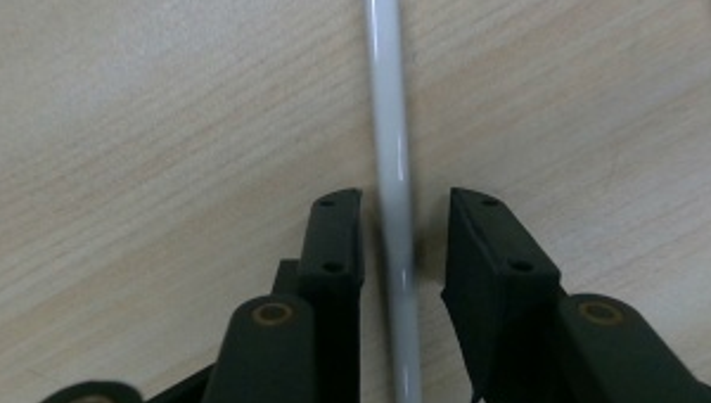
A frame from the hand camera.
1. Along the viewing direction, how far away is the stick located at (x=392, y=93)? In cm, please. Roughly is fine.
10
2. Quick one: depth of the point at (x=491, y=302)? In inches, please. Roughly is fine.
3
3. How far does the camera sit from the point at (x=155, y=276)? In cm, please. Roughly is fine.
11
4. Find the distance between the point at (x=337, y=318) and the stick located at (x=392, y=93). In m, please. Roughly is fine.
0.05
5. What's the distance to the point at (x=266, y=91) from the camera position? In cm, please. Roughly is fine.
10
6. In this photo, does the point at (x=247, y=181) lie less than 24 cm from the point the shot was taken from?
Yes.
